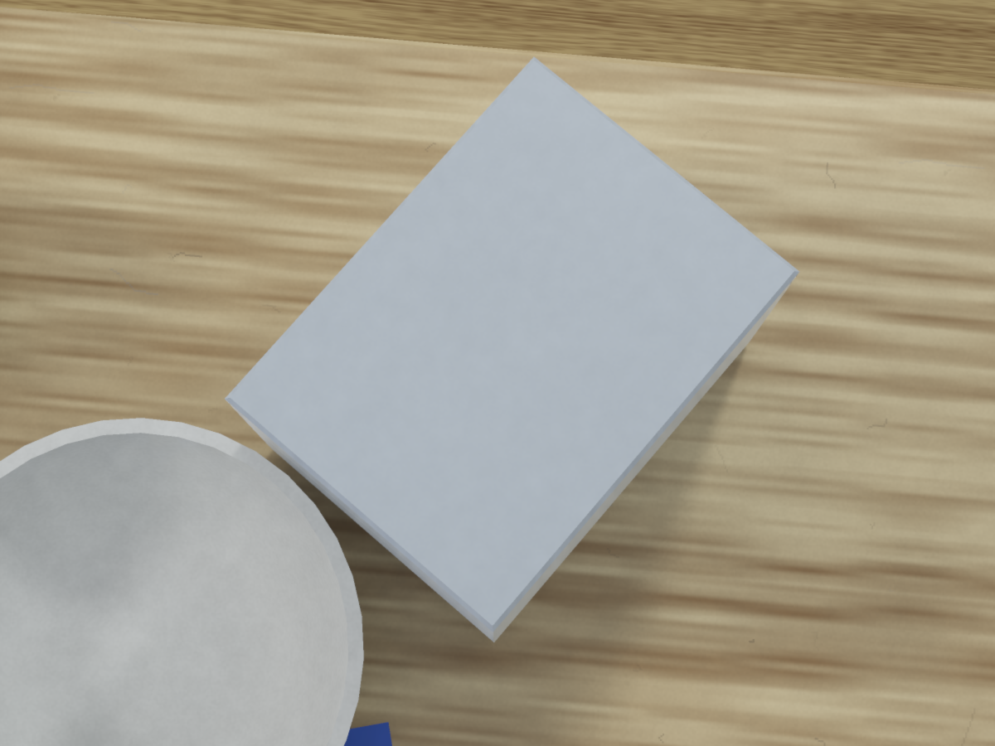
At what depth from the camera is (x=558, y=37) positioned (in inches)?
50.74

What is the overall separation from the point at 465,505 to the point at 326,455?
27mm

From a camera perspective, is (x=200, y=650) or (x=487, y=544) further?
(x=200, y=650)

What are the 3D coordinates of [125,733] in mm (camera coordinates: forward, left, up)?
(345, 78, -76)

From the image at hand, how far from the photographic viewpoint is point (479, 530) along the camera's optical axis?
293 mm

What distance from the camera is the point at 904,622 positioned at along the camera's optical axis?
35.4cm

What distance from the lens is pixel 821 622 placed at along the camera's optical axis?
35.4 centimetres

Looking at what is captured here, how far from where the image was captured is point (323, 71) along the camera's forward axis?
37.8cm

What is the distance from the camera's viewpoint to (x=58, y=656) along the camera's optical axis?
34.8cm

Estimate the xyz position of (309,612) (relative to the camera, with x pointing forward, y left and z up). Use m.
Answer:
(0.342, 0.039, -0.050)

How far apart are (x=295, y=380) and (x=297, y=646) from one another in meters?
0.07

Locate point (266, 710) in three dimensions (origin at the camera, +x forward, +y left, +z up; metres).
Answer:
(0.345, 0.048, -0.071)

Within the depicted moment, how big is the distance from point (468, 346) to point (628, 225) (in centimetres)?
3.7

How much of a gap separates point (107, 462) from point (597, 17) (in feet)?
3.31

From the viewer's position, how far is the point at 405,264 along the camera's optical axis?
0.991 ft

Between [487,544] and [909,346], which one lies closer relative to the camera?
[487,544]

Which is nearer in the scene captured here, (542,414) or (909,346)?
(542,414)

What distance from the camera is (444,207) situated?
0.998 ft

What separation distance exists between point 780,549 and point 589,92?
0.11 m

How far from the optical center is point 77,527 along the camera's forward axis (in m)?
0.35

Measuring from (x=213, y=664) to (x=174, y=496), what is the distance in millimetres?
36
